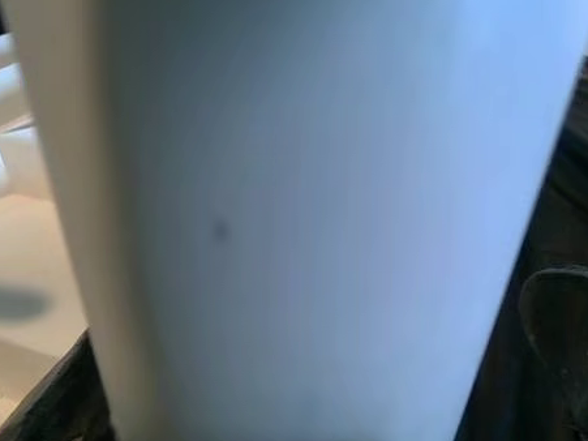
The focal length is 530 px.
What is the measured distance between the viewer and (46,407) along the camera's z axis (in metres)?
0.06

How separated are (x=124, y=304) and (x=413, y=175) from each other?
32mm

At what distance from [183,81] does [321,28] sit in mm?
11

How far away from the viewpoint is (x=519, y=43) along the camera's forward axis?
4.4 centimetres

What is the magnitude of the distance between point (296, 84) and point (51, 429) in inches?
1.92

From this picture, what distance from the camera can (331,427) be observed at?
5.4 cm

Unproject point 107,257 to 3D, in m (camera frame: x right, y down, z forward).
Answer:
(-0.018, 0.004, 0.053)

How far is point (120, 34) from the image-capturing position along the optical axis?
42 millimetres

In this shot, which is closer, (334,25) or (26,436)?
(334,25)

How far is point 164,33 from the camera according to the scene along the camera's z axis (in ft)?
0.13

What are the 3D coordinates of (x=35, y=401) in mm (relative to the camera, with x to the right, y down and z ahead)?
(-31, 22, 65)

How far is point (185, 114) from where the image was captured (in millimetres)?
43

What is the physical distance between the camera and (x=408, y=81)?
1.63 inches

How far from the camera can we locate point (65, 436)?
0.200ft

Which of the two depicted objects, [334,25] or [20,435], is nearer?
[334,25]

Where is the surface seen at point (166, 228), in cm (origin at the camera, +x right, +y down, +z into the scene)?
(-1.1, 0.1, 4.8)

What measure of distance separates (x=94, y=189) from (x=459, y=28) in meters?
0.04

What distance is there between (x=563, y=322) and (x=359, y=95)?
6.0 centimetres

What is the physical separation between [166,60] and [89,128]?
1.0 centimetres

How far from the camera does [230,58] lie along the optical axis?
0.04 meters
